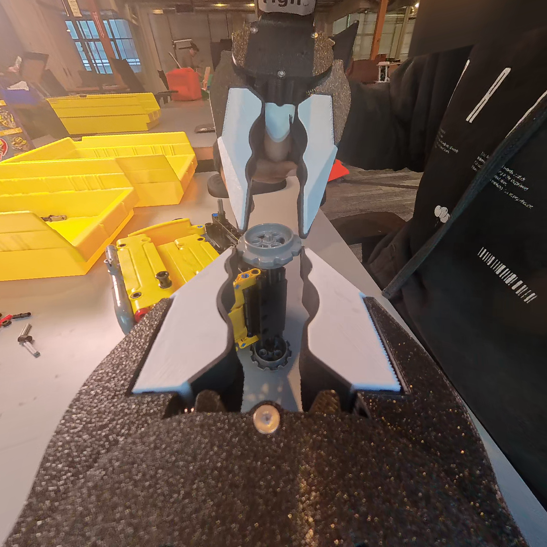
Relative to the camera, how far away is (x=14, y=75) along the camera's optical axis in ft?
7.199

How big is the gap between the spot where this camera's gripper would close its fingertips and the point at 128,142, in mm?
636

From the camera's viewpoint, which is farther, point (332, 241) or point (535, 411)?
point (332, 241)

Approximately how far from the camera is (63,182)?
16.32 inches

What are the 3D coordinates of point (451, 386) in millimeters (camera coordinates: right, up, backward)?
(153, -97, -196)

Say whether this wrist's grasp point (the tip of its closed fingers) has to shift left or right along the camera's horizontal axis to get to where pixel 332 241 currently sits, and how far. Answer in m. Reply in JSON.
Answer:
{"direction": "right", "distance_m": 0.095}

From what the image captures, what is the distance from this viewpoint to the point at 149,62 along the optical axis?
13.775ft

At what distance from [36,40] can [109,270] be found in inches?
231.37

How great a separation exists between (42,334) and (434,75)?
0.534 meters

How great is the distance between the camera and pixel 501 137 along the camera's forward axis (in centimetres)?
17.1

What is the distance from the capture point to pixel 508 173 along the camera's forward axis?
6.40 inches

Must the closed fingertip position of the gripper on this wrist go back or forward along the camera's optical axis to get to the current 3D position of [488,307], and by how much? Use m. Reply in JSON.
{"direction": "forward", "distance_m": 0.022}

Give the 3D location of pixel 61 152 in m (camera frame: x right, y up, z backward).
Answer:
(-0.484, 0.276, -0.524)

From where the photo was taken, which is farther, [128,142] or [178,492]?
[128,142]

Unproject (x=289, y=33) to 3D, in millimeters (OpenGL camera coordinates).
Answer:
(11, 173, -166)

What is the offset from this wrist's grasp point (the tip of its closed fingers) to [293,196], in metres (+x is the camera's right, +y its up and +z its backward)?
(0.044, 0.156, -0.356)

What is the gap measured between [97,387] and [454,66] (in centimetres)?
40.3

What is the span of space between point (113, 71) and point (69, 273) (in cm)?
530.8

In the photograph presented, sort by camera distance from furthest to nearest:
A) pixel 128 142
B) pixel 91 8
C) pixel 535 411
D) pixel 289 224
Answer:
pixel 91 8, pixel 128 142, pixel 289 224, pixel 535 411

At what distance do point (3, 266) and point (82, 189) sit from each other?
0.643 feet

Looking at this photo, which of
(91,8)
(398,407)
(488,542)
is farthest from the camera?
(91,8)

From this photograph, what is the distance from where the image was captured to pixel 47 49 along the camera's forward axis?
3539 millimetres

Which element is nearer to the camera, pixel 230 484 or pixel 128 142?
pixel 230 484

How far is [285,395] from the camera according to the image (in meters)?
0.196

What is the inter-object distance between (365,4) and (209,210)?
7.097 m

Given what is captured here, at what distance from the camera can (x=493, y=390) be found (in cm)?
16.8

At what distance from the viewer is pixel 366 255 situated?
1.697ft
